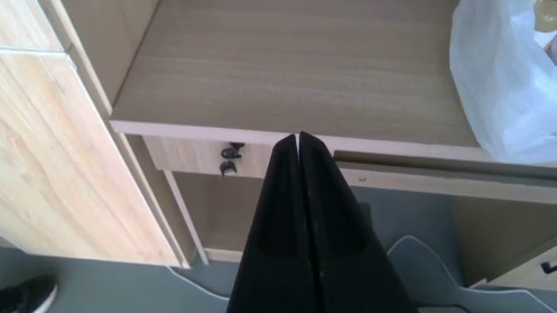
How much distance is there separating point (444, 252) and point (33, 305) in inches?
49.60

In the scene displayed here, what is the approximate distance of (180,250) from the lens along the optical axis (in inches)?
38.71

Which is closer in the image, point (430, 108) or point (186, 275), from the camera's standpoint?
point (430, 108)

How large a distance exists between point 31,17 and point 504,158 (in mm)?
580

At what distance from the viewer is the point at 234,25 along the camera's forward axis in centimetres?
63.8

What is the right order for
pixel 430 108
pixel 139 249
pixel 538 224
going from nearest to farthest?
pixel 430 108, pixel 538 224, pixel 139 249

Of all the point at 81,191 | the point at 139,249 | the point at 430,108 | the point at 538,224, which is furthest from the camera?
the point at 139,249

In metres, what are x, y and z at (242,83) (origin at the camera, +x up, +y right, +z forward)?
(0.110, -0.055, 0.556)

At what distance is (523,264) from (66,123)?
1.016m

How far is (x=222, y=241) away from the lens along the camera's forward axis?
1.065 meters

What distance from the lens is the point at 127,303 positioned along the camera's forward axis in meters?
1.073

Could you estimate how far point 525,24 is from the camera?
0.428 metres

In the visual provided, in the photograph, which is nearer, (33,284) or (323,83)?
(323,83)

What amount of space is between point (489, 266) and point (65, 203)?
108.2 centimetres

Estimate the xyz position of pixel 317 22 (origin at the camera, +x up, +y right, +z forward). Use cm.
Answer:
(23.3, 6.8, 64.8)

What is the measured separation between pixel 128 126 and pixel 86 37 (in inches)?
5.14

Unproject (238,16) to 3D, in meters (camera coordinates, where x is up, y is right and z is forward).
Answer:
(0.250, -0.073, 0.654)

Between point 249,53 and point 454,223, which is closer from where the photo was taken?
point 249,53

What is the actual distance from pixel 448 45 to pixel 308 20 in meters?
0.238

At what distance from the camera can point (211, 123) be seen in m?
0.512

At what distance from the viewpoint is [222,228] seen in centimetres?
108.5

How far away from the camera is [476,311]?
1.103m

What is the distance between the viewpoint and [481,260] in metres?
1.068
